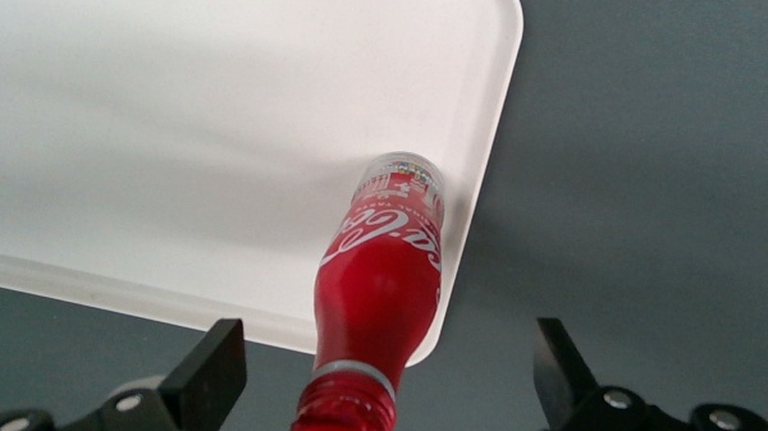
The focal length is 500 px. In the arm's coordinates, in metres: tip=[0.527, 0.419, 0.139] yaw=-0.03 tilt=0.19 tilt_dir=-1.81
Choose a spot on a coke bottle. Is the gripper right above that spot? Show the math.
Coke bottle: at (383, 274)
Spot straight below the gripper: (389, 297)
Offset right in the image ~ -0.003 m
Offset up in the image ~ 0.003 m
Image right, in the arm's axes = (cos(yaw), sin(yaw)) = (cos(-0.03), sin(-0.03)) = (1.000, -0.030)
Image up, in the arm's axes = (-sin(yaw), cos(yaw)) = (0.030, 1.000)
Move = offset right * image right + offset up * image up = -0.003 * (1.000, -0.030) + 0.003 * (0.030, 1.000) = (-0.003, 0.003) m
Target = tip + move = (0.527, 0.419) + (-0.003, 0.003) = (0.524, 0.422) m
Length of the move = sqrt((-0.003)**2 + 0.003**2) = 0.004 m
Lined up (within 0.02 m)? 0.004 < 0.02, so yes
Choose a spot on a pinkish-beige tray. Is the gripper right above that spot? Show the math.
Pinkish-beige tray: at (192, 44)
Spot straight below the gripper: (389, 297)
Offset right in the image ~ -0.124 m
Offset up in the image ~ 0.077 m
Image right, in the arm's axes = (cos(yaw), sin(yaw)) = (cos(-0.03), sin(-0.03)) = (1.000, -0.030)
Image up, in the arm's axes = (-sin(yaw), cos(yaw)) = (0.030, 1.000)
Move = offset right * image right + offset up * image up = -0.124 * (1.000, -0.030) + 0.077 * (0.030, 1.000) = (-0.122, 0.081) m
Target = tip + move = (0.527, 0.419) + (-0.122, 0.081) = (0.405, 0.500) m
Length of the move = sqrt((-0.122)**2 + 0.081**2) = 0.146 m
Lined up (within 0.02 m)? 0.146 >= 0.02, so no
